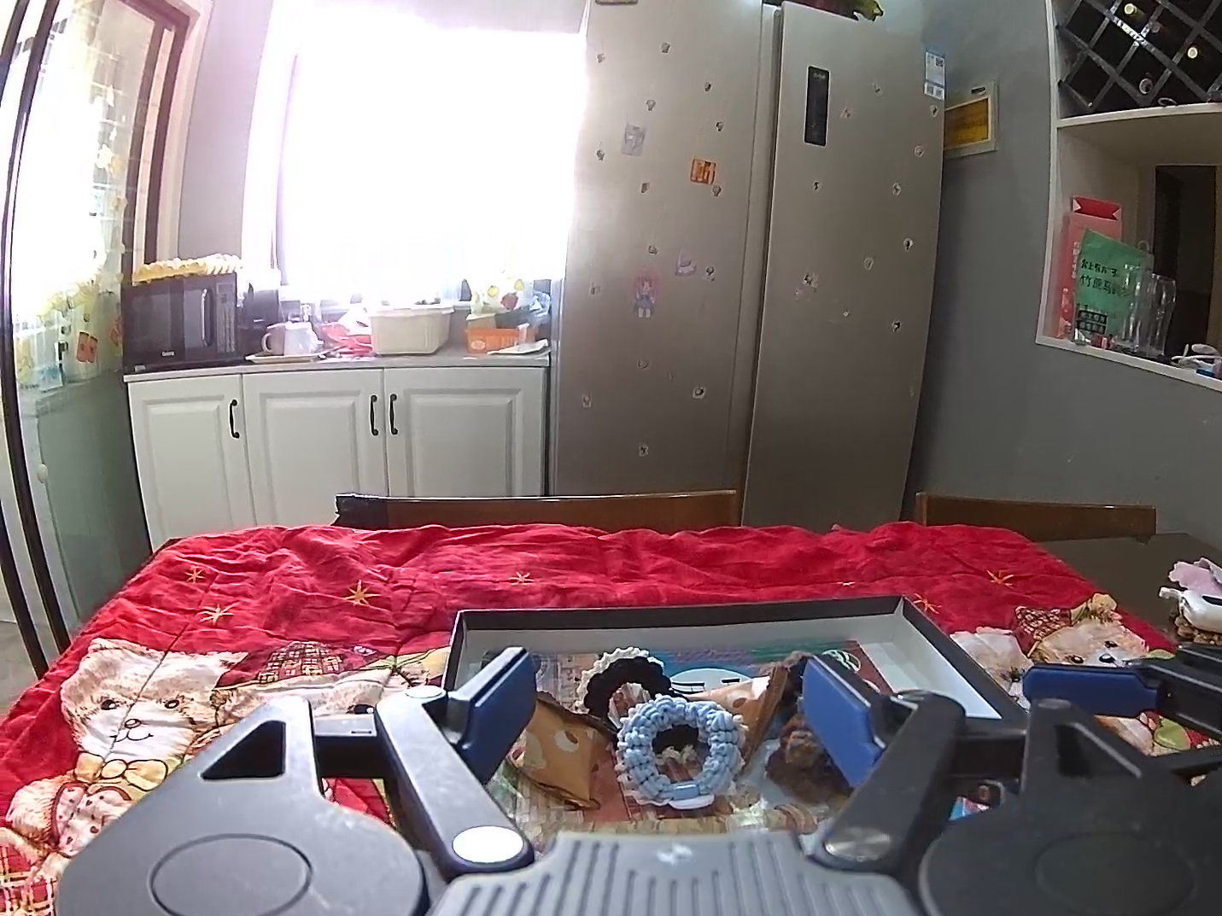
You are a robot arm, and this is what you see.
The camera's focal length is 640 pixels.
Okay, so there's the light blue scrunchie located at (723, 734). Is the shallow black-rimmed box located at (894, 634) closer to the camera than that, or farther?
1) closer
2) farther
2) farther
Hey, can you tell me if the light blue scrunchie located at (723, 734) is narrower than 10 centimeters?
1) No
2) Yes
2) Yes
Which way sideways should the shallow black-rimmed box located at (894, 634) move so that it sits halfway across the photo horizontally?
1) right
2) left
2) left
